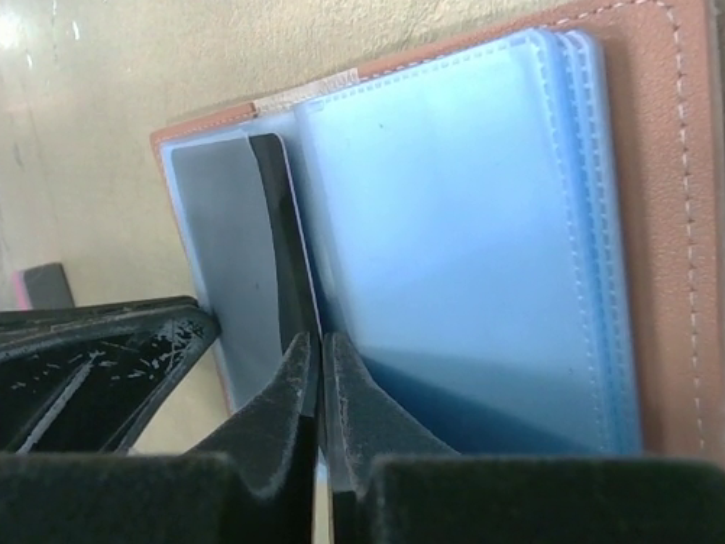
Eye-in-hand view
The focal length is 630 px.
Give me the range from the camera to the surface at x=673, y=226.
Answer:
8.6 cm.
The surface at x=533, y=389 vs the surface at x=343, y=294: is the first one farther from the camera? Write 1 for yes and 0 for no.
Answer:
0
Depth reading at the surface at x=634, y=285?
Answer:
9.1 cm.
